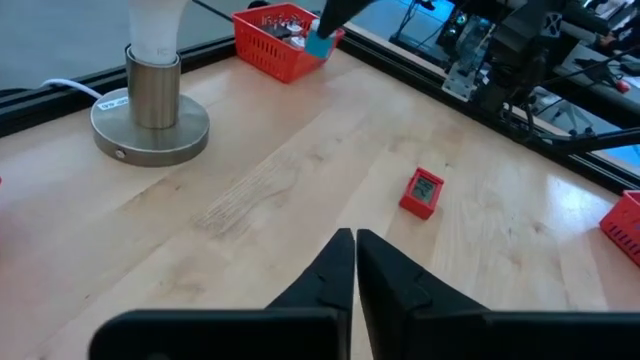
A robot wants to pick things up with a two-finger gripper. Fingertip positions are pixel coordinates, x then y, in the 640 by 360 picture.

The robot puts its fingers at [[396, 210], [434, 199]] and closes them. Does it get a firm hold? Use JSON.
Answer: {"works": false, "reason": "finger_hits_object"}

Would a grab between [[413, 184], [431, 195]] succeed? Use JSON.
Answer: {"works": false, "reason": "too_narrow"}

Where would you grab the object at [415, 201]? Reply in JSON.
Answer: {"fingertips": [[397, 182], [442, 208]]}

